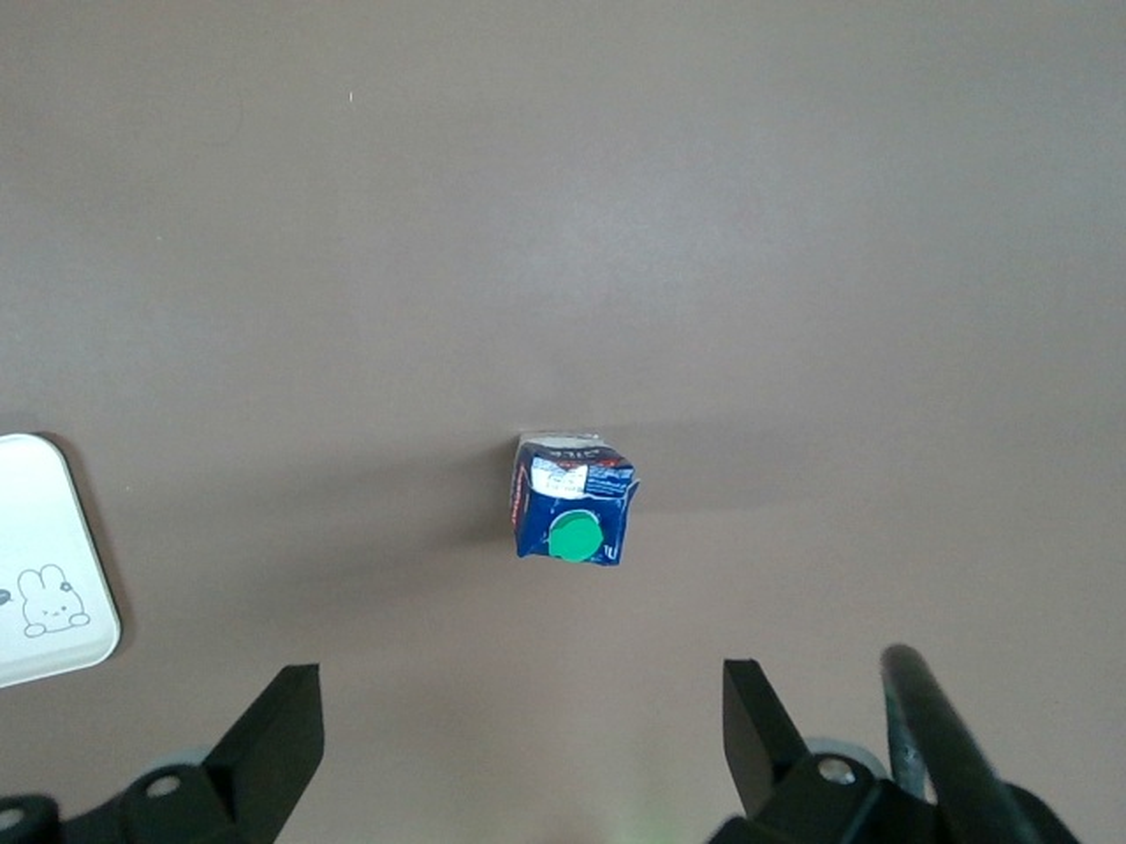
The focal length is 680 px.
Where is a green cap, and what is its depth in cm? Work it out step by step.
Pixel: (576, 535)
Edge pixels: (549, 536), (602, 536)
Span in the image = 602 - 549 = 53 px
Actual span ~ 3.3 cm
Depth = focal length * actual span / span in the image = 680 * 3.3 / 53 = 42.3 cm
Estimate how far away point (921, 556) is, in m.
0.647
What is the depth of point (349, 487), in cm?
61.4
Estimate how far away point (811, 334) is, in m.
0.611
